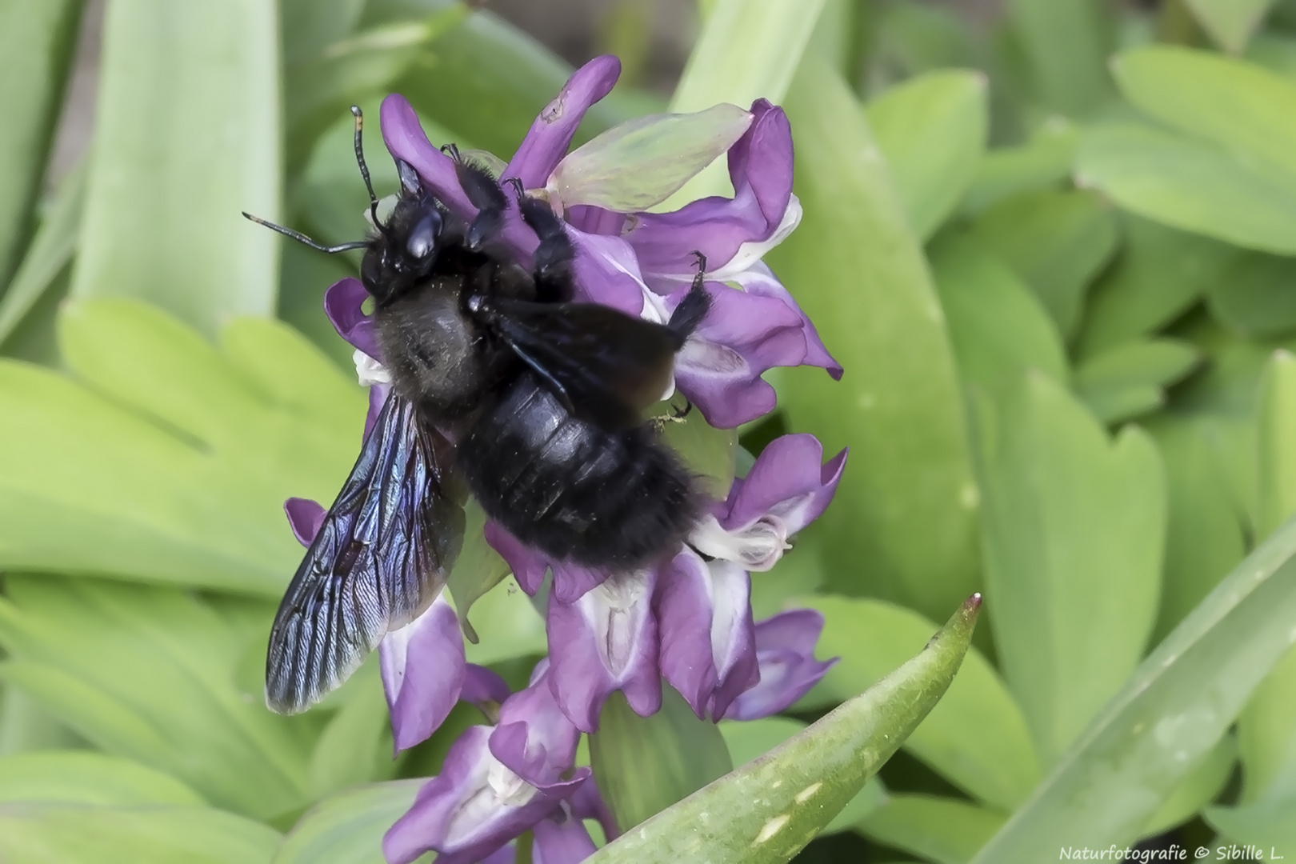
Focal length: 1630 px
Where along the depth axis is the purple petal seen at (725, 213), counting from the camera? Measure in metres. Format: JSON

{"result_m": 0.08}

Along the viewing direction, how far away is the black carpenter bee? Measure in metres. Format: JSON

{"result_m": 0.08}

